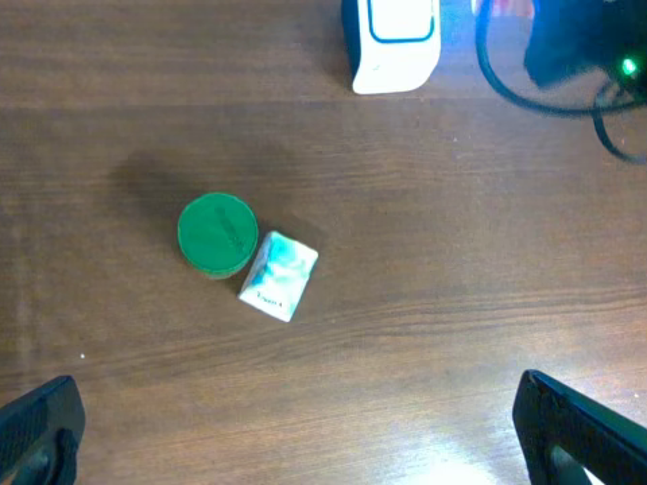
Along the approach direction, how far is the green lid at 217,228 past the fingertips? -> 26.1 cm
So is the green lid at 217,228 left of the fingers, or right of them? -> left
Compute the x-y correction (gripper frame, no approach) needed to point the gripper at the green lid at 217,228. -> 6.9 cm to the left, 7.6 cm down
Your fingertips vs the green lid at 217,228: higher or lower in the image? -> lower
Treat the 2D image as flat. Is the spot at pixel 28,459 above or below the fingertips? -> below
